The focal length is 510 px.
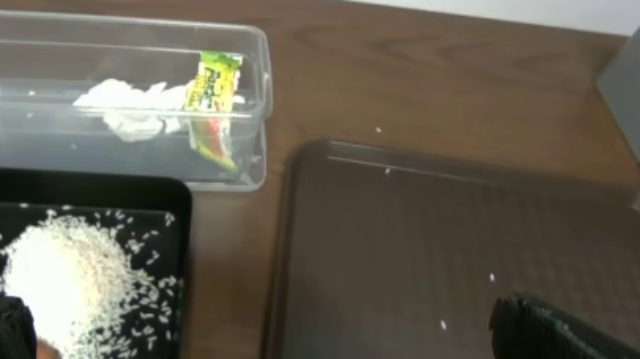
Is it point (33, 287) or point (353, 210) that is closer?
point (33, 287)

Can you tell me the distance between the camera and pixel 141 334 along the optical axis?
395 mm

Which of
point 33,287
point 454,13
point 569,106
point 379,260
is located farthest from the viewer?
point 454,13

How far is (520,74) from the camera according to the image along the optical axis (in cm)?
70.6

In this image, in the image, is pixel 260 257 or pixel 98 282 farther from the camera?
pixel 260 257

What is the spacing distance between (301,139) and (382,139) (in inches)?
3.61

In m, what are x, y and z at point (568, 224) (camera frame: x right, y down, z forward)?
(0.249, 0.044, 0.554)

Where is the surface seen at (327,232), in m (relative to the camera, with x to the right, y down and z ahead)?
(0.005, 0.049, 0.492)

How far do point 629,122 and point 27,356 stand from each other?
2.337ft

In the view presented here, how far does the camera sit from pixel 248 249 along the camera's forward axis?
18.27 inches

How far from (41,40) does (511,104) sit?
551 mm

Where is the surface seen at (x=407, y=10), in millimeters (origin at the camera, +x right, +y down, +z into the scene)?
(128, -251, 760)

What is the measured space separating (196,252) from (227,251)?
2.8 centimetres

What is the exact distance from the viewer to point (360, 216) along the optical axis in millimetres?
510

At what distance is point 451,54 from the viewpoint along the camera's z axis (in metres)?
0.709

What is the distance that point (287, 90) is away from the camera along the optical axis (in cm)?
60.7

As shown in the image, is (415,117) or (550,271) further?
(415,117)

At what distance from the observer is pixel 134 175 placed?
43.9 centimetres

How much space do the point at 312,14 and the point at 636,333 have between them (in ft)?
1.688

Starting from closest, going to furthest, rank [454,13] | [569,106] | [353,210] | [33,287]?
[33,287] < [353,210] < [569,106] < [454,13]

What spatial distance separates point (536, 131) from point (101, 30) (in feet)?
1.669

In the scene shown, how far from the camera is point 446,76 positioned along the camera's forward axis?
0.677 meters

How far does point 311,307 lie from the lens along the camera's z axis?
1.447 ft
